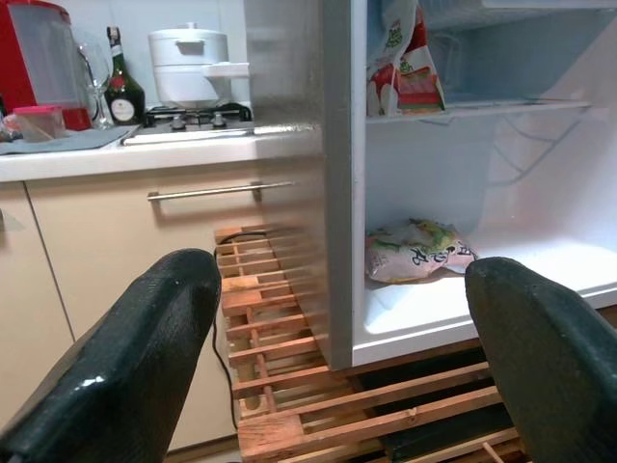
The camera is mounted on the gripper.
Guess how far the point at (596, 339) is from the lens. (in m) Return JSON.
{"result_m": 0.062}
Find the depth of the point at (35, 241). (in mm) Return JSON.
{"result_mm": 670}
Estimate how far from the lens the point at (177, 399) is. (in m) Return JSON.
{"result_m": 0.078}
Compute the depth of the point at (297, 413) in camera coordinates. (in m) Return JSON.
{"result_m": 0.332}
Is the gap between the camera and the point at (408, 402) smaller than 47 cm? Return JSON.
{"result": true}
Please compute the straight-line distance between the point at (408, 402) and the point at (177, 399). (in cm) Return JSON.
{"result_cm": 33.2}
